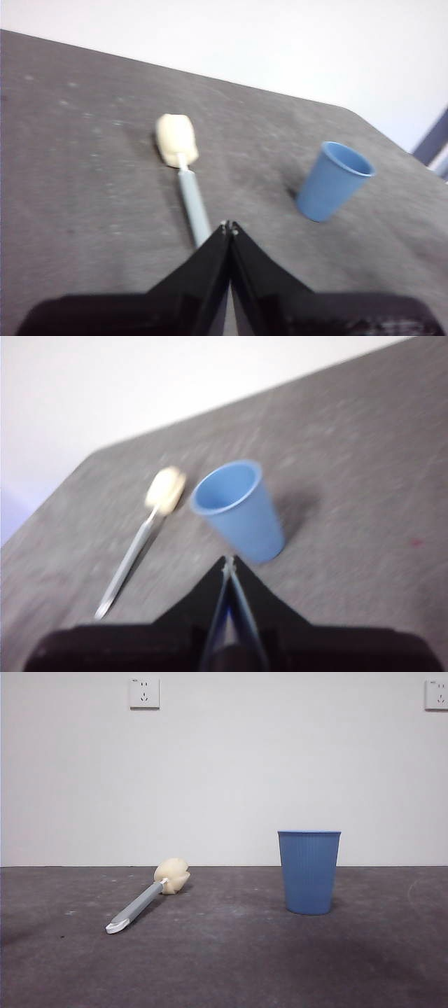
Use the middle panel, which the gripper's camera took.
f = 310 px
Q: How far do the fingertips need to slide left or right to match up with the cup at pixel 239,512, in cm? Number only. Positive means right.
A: 1.1
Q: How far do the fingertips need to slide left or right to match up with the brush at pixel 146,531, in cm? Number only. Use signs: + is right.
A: -14.3
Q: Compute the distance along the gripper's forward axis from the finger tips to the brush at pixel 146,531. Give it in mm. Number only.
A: 373
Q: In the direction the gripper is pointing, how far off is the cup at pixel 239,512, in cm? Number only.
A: 17.3
